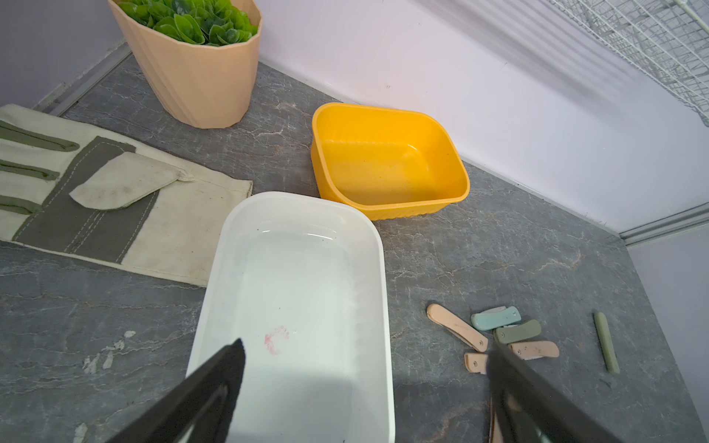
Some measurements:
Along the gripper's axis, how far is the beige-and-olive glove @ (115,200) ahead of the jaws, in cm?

That'd be 16.8 centimetres.

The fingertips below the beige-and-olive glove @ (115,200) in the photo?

Yes.

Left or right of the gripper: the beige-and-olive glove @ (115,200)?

From what I can see, left.

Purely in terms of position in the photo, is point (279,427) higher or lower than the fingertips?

In the photo, point (279,427) appears lower than the fingertips.

